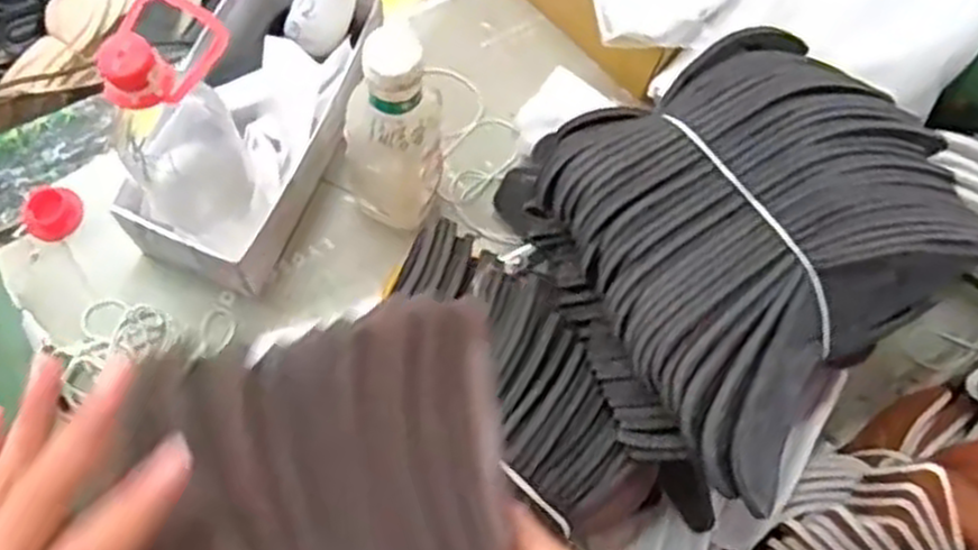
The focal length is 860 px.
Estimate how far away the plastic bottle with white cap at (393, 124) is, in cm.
64.7
